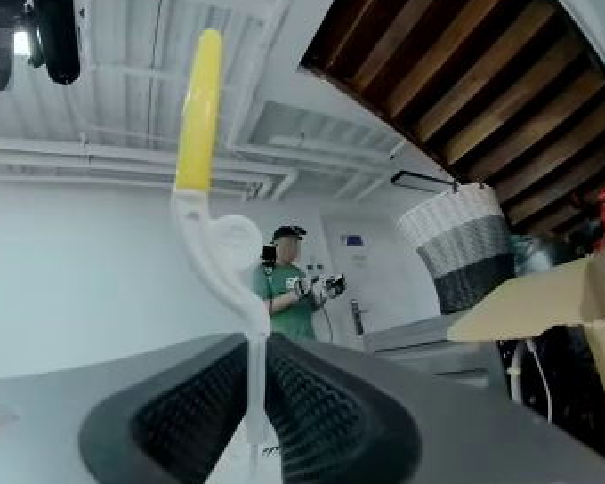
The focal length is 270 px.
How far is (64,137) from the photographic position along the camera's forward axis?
148.3cm

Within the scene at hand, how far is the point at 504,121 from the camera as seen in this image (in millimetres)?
1416

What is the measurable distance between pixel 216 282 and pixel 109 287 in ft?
6.900

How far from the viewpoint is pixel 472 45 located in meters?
1.204

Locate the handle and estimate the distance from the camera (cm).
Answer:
[201,125], 8.8 cm

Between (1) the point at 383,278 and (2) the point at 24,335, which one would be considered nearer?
(2) the point at 24,335

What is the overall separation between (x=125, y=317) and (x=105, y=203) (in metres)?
0.936

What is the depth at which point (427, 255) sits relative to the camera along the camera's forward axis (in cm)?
102.6

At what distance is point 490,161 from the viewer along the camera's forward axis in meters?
1.719

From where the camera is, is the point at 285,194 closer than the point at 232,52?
No

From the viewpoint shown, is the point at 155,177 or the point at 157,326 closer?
the point at 157,326

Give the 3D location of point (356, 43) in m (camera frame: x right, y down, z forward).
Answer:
(0.375, -1.207, 1.401)

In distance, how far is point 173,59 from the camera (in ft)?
4.259

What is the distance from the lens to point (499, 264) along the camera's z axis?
2.876 feet

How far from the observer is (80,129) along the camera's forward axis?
1.460m

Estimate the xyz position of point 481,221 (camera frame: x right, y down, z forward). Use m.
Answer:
(0.647, -0.057, 0.904)

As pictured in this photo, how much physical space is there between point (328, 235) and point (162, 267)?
5.386 feet

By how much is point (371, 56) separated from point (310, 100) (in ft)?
1.668
